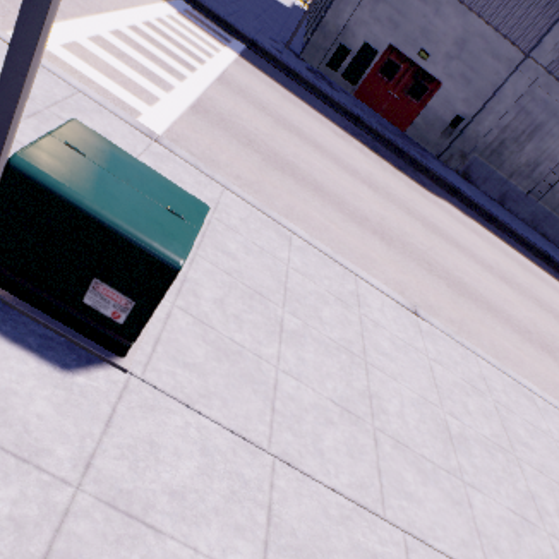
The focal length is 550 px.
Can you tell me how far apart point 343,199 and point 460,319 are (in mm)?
3877

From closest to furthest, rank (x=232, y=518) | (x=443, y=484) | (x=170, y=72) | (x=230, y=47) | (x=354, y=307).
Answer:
(x=232, y=518)
(x=443, y=484)
(x=354, y=307)
(x=170, y=72)
(x=230, y=47)

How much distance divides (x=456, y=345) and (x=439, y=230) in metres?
8.51

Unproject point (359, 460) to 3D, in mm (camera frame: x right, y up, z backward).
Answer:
(754, -1760, -5252)

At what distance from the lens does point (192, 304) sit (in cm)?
561

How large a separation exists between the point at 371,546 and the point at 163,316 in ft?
8.95

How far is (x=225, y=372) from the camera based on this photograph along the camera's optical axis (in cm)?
502

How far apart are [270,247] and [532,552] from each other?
4856 millimetres

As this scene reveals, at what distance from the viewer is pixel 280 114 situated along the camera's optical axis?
55.2ft

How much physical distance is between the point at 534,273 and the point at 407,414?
17.0m

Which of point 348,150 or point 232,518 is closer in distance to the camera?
point 232,518

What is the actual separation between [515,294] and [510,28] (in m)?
14.5

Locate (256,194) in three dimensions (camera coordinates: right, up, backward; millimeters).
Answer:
(-490, 1429, -10307)

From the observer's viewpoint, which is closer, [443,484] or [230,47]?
[443,484]

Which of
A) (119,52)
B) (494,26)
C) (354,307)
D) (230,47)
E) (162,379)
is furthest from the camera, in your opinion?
(494,26)

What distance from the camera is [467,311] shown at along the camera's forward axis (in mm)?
12720

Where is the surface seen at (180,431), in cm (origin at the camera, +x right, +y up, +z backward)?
(-77, -118, -408)

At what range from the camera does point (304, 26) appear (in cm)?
4184

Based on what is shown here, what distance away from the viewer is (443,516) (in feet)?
17.7

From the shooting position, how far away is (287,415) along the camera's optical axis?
509 cm

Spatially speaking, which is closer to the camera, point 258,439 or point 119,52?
point 258,439

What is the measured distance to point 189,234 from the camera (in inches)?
170

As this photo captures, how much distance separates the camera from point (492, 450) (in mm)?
7303
